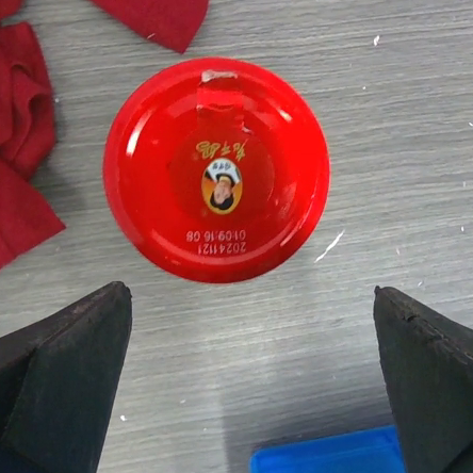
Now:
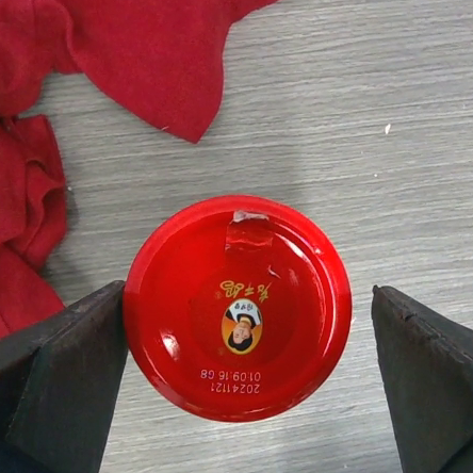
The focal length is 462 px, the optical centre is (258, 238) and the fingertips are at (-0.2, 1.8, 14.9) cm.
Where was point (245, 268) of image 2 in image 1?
[219, 127]
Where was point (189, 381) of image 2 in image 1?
[175, 245]
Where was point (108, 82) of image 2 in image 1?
out of view
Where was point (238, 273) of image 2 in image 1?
[212, 133]
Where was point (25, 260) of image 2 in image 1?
[13, 168]
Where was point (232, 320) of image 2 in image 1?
[212, 180]
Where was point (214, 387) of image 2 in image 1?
[201, 248]
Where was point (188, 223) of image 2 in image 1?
[157, 89]
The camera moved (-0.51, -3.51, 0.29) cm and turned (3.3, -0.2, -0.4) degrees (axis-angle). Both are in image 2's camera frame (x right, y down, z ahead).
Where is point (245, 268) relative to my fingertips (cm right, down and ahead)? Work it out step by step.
Same point in image 1: (219, 127)
Lens distortion: small
Without the rotation = (219, 127) rotated by (-3.3, 0.2, 0.4) degrees = (222, 155)
Parallax in y = 155 - 268 = -113 px
Pixels from centre = 155 - 238 = -83 px
Depth = (focal length * move down - pixels from centre * move ahead) / parallax = (462 * (-3.51) - (-83) * 0.29) / (-113) = (-1621.62 - (-24.07)) / (-113) = -1597.55 / (-113) = 14.1 cm
Right of the camera = (x - centre x) * depth / focal length = (245 - 258) * 14.1 / 462 = -0.4 cm
Down from the camera = (y - centre y) * depth / focal length = (268 - 238) * 14.1 / 462 = 0.9 cm
From the fingertips = (right, down, depth) - fingertips = (-0.4, 0.9, 14.1) - (-0.2, 1.8, 14.9) = (-0.2, -0.9, -0.8) cm
Between the fingers? maybe
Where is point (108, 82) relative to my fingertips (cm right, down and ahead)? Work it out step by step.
Same point in image 1: out of view, so can't triangulate
Depth: about 24.1 cm
Right of the camera = (x - centre x) * depth / focal length = (108 - 258) * 24.1 / 462 = -7.8 cm
Down from the camera = (y - centre y) * depth / focal length = (82 - 238) * 24.1 / 462 = -8.1 cm
From the fingertips = (right, down, depth) - fingertips = (-7.8, -8.1, 24.1) - (-0.2, 1.8, 14.9) = (-7.6, -9.9, 9.2) cm
Between the fingers? no
